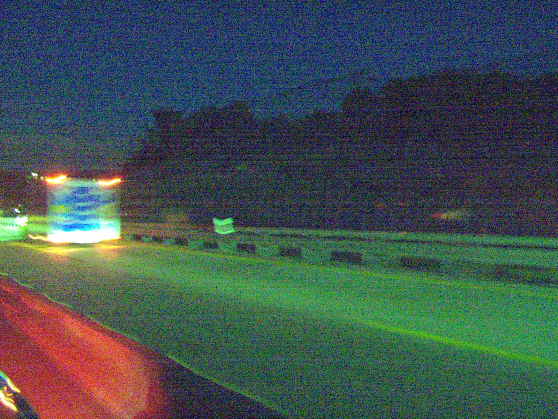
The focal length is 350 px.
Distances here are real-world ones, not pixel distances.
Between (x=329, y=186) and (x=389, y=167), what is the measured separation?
15.3 meters

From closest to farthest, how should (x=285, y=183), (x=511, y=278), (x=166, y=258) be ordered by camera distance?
(x=511, y=278) < (x=166, y=258) < (x=285, y=183)

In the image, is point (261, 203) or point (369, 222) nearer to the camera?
point (369, 222)

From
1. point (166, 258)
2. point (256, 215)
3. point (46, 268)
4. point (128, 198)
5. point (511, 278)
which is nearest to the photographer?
point (511, 278)

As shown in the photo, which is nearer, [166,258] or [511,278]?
[511,278]

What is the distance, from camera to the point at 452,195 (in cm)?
5011

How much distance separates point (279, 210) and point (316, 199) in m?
9.63

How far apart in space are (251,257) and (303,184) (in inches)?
2201

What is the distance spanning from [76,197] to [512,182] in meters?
58.6

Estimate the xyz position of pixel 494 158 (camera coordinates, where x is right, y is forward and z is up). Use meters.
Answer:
(41.24, 66.93, 9.54)

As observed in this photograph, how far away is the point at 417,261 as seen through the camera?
30.4 feet

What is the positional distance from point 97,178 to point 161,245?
12.4 feet

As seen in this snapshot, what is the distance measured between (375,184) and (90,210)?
53.0 meters

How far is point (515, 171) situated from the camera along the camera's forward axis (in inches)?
2380

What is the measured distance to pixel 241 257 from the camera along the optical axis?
11380 mm

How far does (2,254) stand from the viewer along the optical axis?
1319cm

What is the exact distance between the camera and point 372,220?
57.1 meters

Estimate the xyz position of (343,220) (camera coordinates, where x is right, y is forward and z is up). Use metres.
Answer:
(11.30, 60.62, -1.83)

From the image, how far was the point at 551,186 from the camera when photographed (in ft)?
163

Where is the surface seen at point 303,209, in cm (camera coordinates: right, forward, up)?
(472, 6603, -1)

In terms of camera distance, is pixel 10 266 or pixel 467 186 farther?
pixel 467 186

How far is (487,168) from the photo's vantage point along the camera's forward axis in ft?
208

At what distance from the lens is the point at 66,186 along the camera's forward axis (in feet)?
43.4
